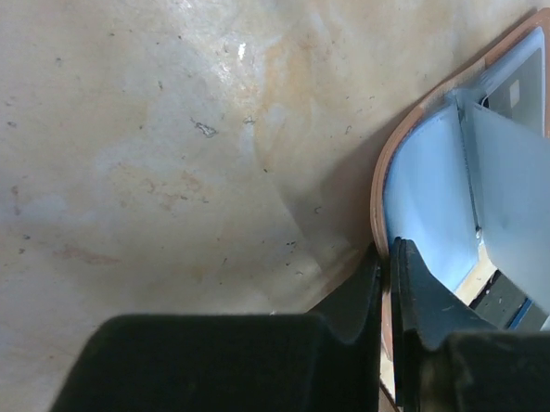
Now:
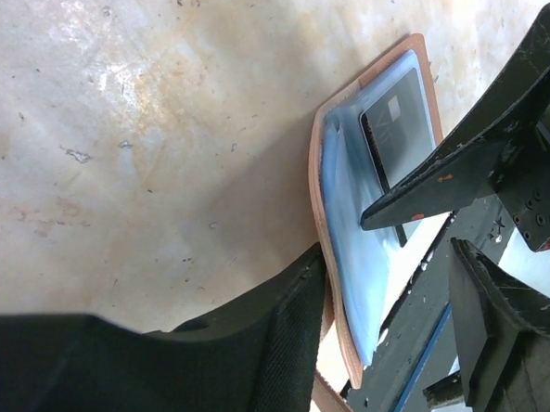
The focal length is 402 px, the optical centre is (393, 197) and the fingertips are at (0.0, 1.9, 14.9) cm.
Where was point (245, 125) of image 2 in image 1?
[362, 107]
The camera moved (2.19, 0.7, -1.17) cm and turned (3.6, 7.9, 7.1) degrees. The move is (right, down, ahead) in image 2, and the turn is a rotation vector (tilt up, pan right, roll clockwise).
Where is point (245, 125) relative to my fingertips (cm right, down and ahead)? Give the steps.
Same point in image 1: (362, 107)
Lens distortion: small
Without the rotation = (362, 107) rotated by (-3.6, -7.9, -7.1) degrees = (297, 139)
Shift in x = 297 - 245 = 52 px
Pixels from centre = 297 - 393 = -96 px
Depth = (focal length * move right - pixels from centre * move ahead) / shift = (402 * 2.19 - (-96) * (-1.17)) / 52 = (880.38 - 112.32) / 52 = 768.06 / 52 = 14.8 cm
Right of the camera = (x - centre x) * depth / focal length = (245 - 393) * 14.8 / 402 = -5.4 cm
Down from the camera = (y - centre y) * depth / focal length = (125 - 197) * 14.8 / 402 = -2.7 cm
Offset = (right, down, depth) - fingertips = (-5.4, -2.7, 14.8) - (0.0, 1.9, 14.9) = (-5.4, -4.6, -0.1) cm
Between the fingers? no
